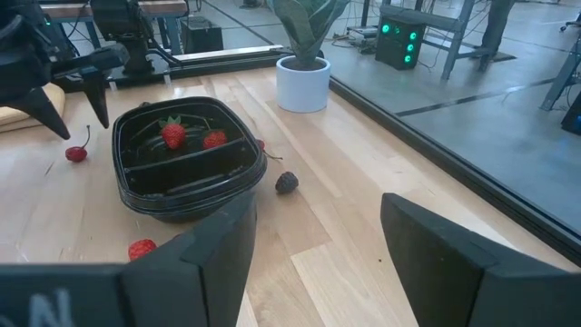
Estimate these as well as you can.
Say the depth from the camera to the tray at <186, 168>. 0.350 meters.
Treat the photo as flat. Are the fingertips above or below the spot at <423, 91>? Below.
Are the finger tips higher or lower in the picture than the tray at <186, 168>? Lower.
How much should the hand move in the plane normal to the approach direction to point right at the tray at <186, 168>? Left by 0.133 meters / down by 0.074 meters.
